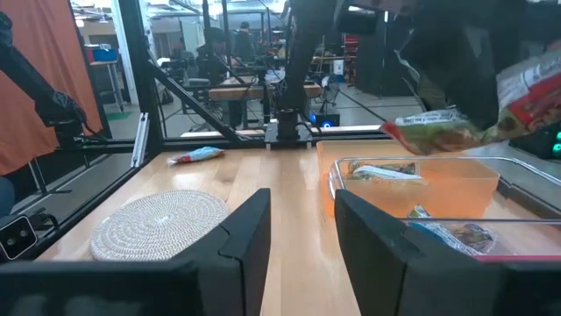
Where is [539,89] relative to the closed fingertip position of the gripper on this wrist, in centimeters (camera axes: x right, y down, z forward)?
(12.4, -5.4, 3.7)

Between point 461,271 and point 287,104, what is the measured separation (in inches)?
26.54

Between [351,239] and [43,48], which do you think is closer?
[351,239]

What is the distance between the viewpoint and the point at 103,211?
1.533 feet

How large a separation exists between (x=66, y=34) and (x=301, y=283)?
105.46 inches

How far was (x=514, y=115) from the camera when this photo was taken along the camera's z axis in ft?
0.510

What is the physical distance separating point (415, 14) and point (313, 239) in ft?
0.946

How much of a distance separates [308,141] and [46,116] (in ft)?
2.107

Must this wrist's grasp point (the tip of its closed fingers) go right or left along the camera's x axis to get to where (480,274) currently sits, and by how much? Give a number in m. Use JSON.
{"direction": "right", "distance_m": 0.018}

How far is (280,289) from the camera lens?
308mm

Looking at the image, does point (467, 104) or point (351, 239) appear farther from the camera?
point (467, 104)

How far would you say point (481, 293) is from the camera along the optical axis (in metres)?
0.040

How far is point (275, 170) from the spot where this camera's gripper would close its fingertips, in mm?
501

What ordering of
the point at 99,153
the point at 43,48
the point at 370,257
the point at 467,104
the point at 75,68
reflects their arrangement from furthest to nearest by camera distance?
the point at 75,68 > the point at 43,48 > the point at 99,153 > the point at 467,104 > the point at 370,257

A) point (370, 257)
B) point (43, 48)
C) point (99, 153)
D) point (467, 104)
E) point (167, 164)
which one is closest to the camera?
point (370, 257)

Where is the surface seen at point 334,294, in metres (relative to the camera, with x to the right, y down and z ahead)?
(0.058, 0.144, 0.300)

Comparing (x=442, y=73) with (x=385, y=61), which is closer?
(x=442, y=73)

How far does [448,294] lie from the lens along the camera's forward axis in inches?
1.84

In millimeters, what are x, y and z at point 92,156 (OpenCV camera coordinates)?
(-506, -5, 765)

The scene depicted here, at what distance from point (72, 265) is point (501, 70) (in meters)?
0.209

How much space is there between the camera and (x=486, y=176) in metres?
0.408

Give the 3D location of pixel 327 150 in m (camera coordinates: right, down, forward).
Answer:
(0.106, -0.018, 0.630)

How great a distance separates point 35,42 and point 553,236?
8.527 ft

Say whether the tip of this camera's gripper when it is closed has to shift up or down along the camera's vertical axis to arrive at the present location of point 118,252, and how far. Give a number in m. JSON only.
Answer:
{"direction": "down", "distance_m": 0.100}

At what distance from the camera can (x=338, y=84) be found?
455.1cm

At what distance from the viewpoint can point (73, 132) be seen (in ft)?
2.396

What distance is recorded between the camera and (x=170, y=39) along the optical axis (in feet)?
11.368
